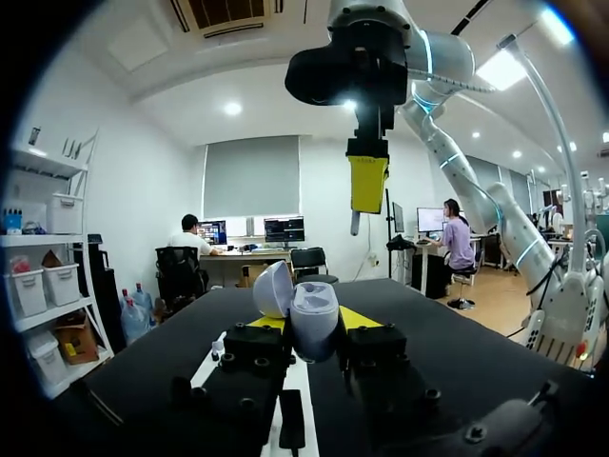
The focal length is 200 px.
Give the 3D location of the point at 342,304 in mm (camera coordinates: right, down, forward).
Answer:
(75, 190, 502)

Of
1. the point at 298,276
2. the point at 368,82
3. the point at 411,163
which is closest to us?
the point at 368,82

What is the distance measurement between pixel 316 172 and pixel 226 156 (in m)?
1.48

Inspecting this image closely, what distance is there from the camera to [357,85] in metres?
0.12

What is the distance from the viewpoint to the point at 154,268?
1.88 m

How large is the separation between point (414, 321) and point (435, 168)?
11.889ft

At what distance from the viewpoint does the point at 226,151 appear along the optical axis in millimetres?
2863

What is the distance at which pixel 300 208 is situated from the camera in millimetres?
2950

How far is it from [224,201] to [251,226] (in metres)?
0.60

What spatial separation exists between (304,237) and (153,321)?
2.19 metres

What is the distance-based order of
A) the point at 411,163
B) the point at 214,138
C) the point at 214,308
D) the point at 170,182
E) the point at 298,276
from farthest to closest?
the point at 411,163 → the point at 214,138 → the point at 170,182 → the point at 298,276 → the point at 214,308

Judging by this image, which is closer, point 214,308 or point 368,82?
point 368,82

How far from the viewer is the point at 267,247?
273.0 centimetres

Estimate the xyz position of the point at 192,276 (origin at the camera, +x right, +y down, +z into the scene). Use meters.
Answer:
(-1.113, 0.407, 1.572)

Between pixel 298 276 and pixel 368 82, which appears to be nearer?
pixel 368 82

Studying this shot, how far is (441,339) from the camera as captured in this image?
0.26m

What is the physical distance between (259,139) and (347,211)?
1828 millimetres

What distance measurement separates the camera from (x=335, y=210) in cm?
299.0

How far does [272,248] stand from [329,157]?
1.65m

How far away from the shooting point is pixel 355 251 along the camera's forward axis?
9.863ft

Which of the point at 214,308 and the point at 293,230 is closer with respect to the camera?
the point at 214,308

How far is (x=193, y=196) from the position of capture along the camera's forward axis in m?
2.81

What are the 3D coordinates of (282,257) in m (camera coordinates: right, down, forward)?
(-0.357, 0.285, 2.237)
